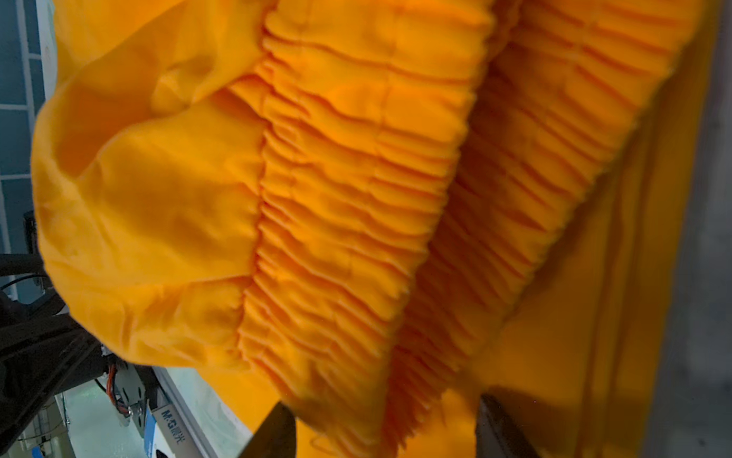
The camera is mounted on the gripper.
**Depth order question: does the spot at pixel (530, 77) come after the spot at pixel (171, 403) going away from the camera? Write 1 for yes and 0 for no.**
0

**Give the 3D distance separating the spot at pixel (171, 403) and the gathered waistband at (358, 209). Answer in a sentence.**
The real-world distance between the spot at pixel (171, 403) and the gathered waistband at (358, 209) is approximately 30.1 cm.

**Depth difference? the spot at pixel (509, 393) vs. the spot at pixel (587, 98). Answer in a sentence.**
How much farther the spot at pixel (509, 393) is than the spot at pixel (587, 98) from the camera: 3.5 cm.

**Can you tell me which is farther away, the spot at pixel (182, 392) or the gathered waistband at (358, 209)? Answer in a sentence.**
In terms of distance to the camera, between the spot at pixel (182, 392) and the gathered waistband at (358, 209) the larger belongs to the spot at pixel (182, 392).

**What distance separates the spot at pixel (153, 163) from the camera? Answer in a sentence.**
The range from the camera to the spot at pixel (153, 163) is 8.5 cm.

